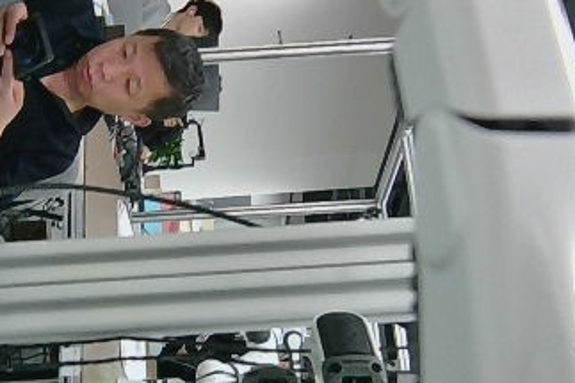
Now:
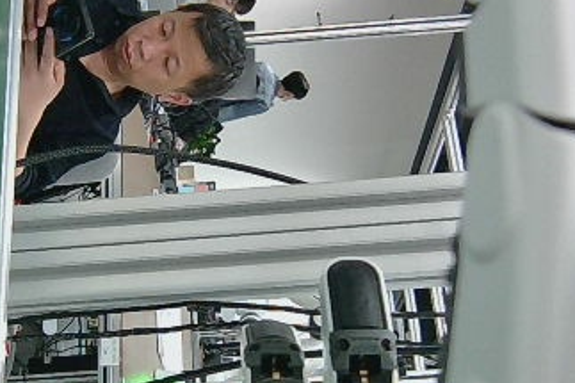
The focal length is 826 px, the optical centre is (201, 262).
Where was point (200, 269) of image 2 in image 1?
[132, 305]
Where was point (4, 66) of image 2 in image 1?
out of view
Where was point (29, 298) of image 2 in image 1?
out of view
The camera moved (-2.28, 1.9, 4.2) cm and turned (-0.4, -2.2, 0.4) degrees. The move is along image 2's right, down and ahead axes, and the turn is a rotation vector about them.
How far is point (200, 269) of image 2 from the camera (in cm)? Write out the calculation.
Match in image 1: (132, 305)
Lens distortion: small
With the camera's turn undone = (132, 305) rotated by (0.4, 2.2, -0.4) degrees = (164, 299)
Parallax in x = 164 − 200 = -36 px
Pixels from centre = 164 − 201 = -37 px
Depth = (focal length × move right − pixels from centre × move ahead) / parallax = (826 × (-2.28) − (-37) × 4.2) / (-36) = (-1883.28 − (-155.4)) / (-36) = -1727.88 / (-36) = 48.0 cm
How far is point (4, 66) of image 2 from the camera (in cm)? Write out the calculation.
Match in image 1: out of view, so can't triangulate
Depth by eye ≈ 35.2 cm
